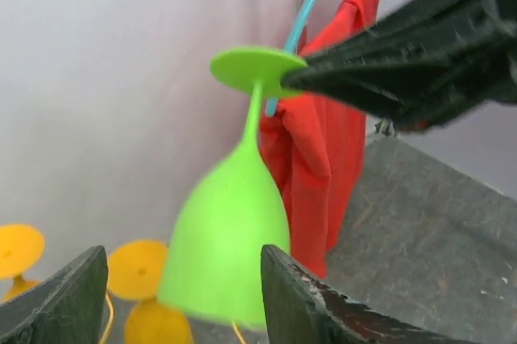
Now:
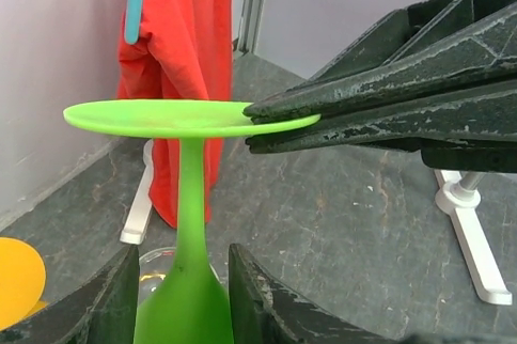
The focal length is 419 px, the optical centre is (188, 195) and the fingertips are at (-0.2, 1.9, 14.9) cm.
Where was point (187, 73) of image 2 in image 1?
[312, 143]
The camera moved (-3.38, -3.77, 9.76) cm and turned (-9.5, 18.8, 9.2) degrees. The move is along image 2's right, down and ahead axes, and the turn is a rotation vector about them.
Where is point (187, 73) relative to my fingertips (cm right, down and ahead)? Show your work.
In image 1: (312, 143)
Lens distortion: small
With the camera's turn undone = (312, 143) rotated by (9.5, -18.8, -9.2) degrees = (158, 65)
Parallax in x = 158 − 187 = -29 px
Pixels from centre = 158 − 188 = -30 px
Depth = (focal length × move right − pixels from centre × move ahead) / parallax = (419 × (-3.38) − (-30) × 9.76) / (-29) = (-1416.22 − (-292.8)) / (-29) = -1123.42 / (-29) = 38.7 cm
Right of the camera = (x − centre x) × depth / focal length = (187 − 188) × 38.7 / 419 = -0.1 cm
Down from the camera = (y − centre y) × depth / focal length = (73 − 195) × 38.7 / 419 = -11.3 cm
From the fingertips = (right, down, depth) − fingertips = (-0.1, -11.3, 38.7) − (-0.2, 1.9, 14.9) = (0.1, -13.2, 23.8) cm
If I closed now, would that point be between the fingertips? no
